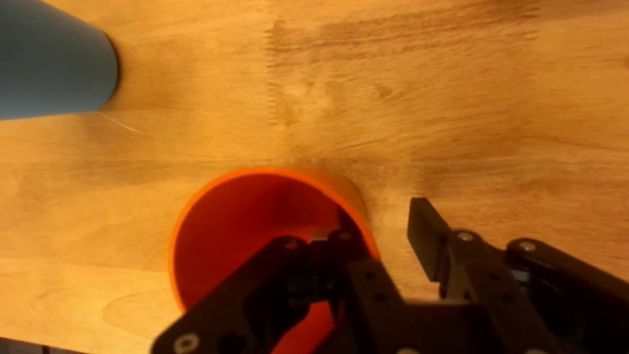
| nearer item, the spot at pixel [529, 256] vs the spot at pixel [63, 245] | the spot at pixel [529, 256] |
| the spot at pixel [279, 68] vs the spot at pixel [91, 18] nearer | the spot at pixel [279, 68] |
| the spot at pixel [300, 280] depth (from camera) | 4.6 inches |
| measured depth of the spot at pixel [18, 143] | 10.5 inches |
